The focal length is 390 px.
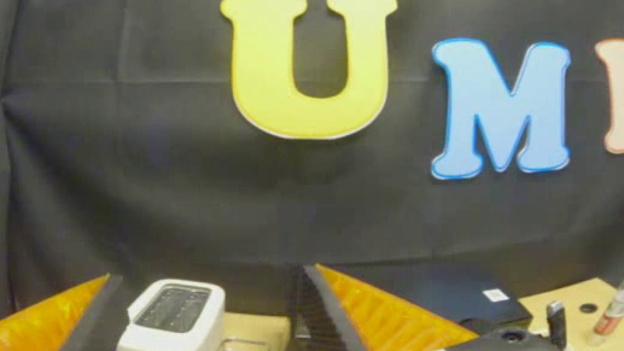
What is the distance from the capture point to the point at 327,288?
0.455 ft

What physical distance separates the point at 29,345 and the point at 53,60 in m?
0.791

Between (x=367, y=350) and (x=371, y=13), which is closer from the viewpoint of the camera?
(x=367, y=350)

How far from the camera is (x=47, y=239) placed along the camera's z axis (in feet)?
2.350

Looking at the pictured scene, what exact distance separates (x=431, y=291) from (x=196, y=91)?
1.931 ft

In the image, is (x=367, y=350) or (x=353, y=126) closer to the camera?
(x=367, y=350)

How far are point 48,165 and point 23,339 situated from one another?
0.767m

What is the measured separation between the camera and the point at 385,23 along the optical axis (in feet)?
2.349

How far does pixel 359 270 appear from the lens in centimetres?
66.3

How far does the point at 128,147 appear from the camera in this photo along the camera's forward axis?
69.8cm

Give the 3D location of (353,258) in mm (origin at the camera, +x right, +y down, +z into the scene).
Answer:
(90, 192, 774)

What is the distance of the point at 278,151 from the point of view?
720mm

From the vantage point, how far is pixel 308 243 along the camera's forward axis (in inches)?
30.03

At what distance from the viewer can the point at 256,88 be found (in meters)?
0.704

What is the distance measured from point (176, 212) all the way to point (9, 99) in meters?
0.467

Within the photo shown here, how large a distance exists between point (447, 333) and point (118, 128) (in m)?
0.736

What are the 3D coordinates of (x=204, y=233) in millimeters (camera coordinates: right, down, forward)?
(-208, 136, 747)

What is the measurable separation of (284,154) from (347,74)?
0.707 feet

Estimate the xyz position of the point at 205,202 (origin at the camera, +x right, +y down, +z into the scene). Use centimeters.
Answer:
(-20.4, 6.2, 73.3)

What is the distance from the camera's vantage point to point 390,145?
0.737m
